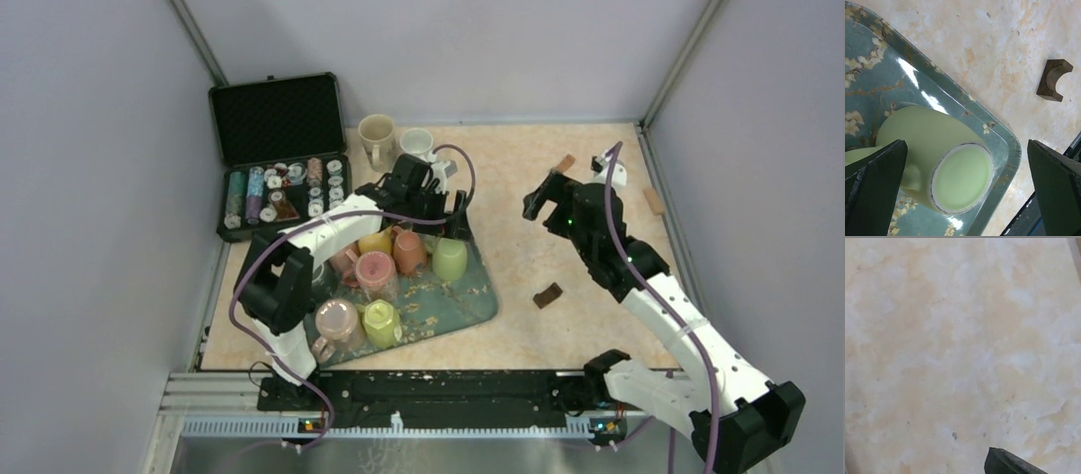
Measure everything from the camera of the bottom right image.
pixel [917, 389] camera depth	39.0 centimetres
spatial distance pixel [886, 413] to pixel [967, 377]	8.3 centimetres
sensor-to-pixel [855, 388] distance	40.5 centimetres
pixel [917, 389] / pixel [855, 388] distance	6.5 centimetres
